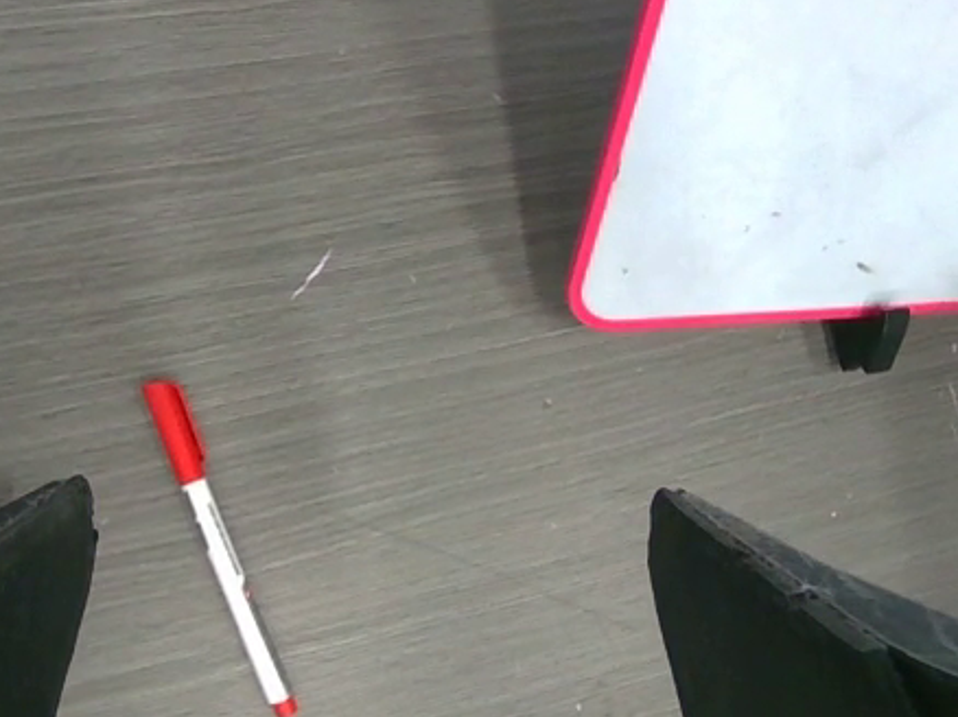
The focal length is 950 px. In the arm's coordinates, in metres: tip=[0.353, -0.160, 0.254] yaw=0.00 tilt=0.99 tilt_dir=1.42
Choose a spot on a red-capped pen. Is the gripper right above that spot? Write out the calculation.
Red-capped pen: at (217, 543)
Where the gripper would land: (251, 491)
Offset right in the picture ≈ -0.014 m
Offset up in the picture ≈ -0.020 m
Picture right, in the arm's axes = (cos(yaw), sin(yaw)) = (cos(0.00), sin(0.00)) = (1.000, 0.000)
Picture up, in the arm's axes = (-sin(yaw), cos(yaw)) = (0.000, 1.000)
Move = offset right × picture right + offset up × picture up = -0.014 × (1.000, 0.000) + (-0.020) × (0.000, 1.000) = (-0.014, -0.020) m
Target = tip + move = (0.353, -0.160) + (-0.014, -0.020) = (0.339, -0.180) m
Length of the move = √((-0.014)² + (-0.020)²) = 0.024 m
Lined up (within 0.02 m)? 0.024 ≥ 0.02, so no
